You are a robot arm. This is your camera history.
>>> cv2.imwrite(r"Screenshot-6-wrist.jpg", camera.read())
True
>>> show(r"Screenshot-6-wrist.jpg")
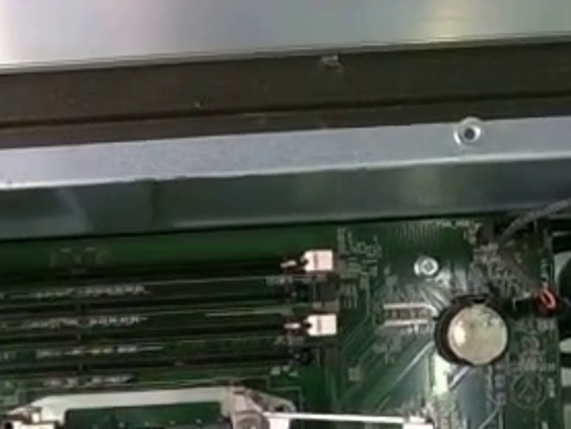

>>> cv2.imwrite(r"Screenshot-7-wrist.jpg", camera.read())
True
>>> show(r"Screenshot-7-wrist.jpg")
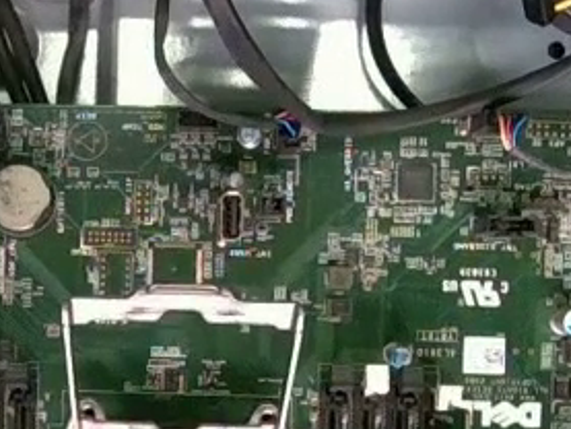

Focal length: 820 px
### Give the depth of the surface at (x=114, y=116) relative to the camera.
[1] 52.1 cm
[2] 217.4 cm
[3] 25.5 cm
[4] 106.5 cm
3

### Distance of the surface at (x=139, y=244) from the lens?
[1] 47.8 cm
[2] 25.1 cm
2

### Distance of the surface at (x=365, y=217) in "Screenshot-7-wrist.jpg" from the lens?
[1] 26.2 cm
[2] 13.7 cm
1

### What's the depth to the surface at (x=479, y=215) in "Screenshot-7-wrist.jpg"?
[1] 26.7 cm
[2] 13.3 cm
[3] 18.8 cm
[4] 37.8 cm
1

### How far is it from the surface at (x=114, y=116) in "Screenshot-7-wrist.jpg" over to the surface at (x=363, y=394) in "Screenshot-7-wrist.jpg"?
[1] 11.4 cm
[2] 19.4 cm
1

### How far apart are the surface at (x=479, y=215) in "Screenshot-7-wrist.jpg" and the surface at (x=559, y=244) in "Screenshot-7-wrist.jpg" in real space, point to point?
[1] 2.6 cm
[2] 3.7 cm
1

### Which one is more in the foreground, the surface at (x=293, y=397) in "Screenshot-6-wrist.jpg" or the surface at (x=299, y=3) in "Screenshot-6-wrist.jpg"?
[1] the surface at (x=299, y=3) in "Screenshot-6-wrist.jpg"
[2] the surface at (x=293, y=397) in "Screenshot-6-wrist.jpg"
2

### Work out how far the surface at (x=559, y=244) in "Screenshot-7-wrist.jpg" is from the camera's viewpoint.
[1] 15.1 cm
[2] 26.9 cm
2

